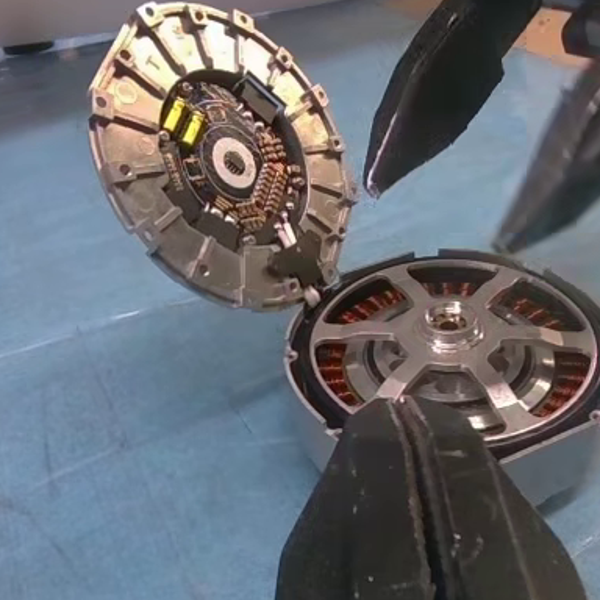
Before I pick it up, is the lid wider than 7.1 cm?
yes
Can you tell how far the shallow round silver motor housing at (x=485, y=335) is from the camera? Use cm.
17.5
